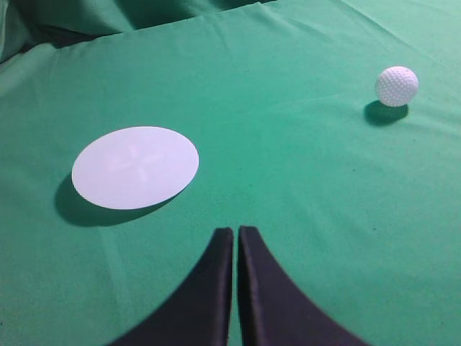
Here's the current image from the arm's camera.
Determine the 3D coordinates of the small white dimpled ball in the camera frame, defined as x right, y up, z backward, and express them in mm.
(159, 73, -340)
